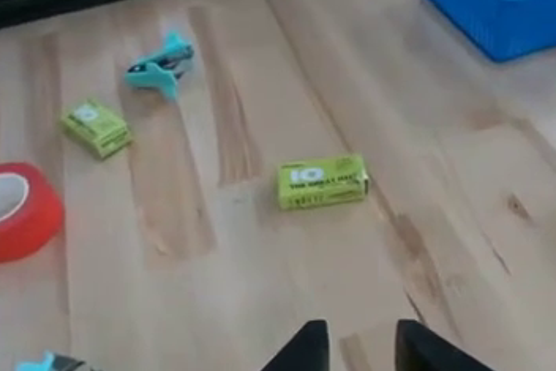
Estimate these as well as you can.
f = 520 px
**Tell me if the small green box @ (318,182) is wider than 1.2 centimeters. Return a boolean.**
true

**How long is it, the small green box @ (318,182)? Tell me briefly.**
Looks like 5.2 centimeters.

